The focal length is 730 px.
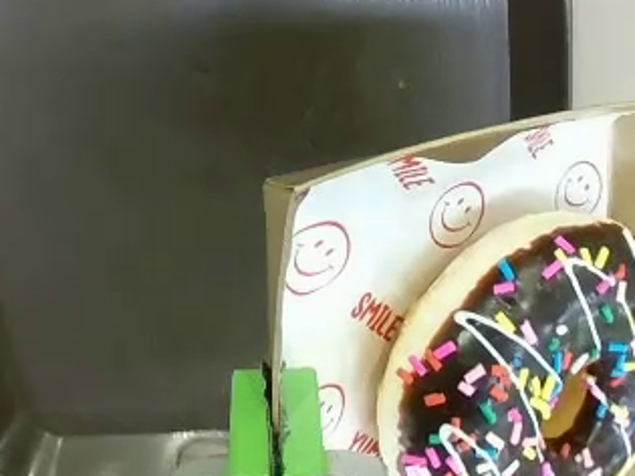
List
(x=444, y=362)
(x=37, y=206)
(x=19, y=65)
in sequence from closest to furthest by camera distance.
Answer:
1. (x=444, y=362)
2. (x=19, y=65)
3. (x=37, y=206)

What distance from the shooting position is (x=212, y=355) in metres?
0.343

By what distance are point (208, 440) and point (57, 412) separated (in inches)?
3.13

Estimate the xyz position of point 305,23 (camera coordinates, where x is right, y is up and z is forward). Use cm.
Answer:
(-0.4, 8.5, 28.2)

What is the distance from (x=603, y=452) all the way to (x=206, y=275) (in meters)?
0.191

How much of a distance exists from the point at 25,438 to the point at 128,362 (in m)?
0.078

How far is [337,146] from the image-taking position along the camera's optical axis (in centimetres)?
30.4

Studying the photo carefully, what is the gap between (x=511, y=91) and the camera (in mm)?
299

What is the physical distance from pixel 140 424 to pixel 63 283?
8.7 centimetres

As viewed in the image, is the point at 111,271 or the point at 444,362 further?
the point at 111,271

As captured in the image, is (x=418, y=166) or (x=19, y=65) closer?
(x=418, y=166)

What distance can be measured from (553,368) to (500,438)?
2.2cm

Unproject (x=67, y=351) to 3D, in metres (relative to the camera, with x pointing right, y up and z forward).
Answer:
(-0.121, -0.057, 0.339)

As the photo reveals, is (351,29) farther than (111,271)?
No

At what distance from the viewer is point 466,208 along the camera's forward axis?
0.170m

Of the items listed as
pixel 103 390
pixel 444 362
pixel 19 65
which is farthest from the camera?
pixel 103 390

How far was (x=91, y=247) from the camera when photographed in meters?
0.316

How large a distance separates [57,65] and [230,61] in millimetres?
73

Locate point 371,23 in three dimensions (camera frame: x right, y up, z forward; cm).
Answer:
(2.3, 8.6, 28.4)

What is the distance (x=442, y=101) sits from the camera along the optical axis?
299 mm

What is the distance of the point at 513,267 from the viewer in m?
0.170

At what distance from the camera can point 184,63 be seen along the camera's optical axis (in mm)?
286

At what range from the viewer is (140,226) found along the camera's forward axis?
1.030 feet
